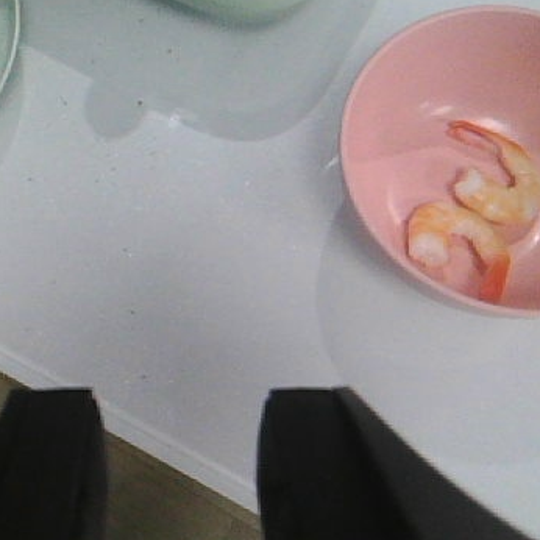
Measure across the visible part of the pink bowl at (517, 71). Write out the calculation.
True size ≈ 12.9 cm
Edge pixels: (504, 7), (504, 312)
Size in the image = 312 - 7 = 305 px
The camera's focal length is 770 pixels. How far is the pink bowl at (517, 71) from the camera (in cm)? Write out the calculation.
Distance = focal length × true size / size in the image = 770 × 12.9 / 305 = 32.6 cm
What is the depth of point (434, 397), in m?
0.337
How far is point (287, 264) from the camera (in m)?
0.357
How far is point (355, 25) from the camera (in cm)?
39.6
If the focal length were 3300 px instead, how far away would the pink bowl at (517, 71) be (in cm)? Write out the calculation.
Distance = focal length × true size / size in the image = 3300 × 12.9 / 305 = 139.6 cm
